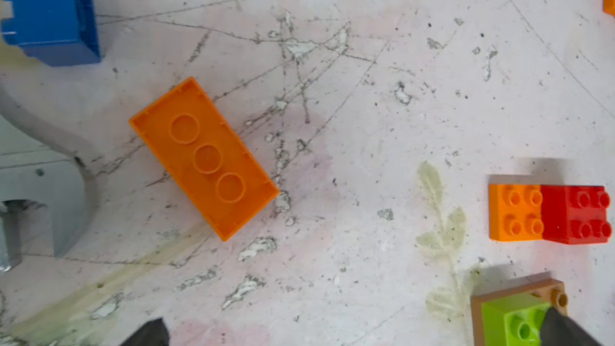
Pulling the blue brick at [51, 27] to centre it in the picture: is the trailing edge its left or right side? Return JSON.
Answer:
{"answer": "left"}
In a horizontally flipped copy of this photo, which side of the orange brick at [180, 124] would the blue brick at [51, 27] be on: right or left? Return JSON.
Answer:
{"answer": "right"}
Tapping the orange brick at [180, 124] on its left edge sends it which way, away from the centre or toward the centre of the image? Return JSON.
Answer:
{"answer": "toward the centre"}
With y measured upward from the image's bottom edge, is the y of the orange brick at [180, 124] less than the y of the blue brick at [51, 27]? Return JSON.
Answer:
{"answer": "yes"}
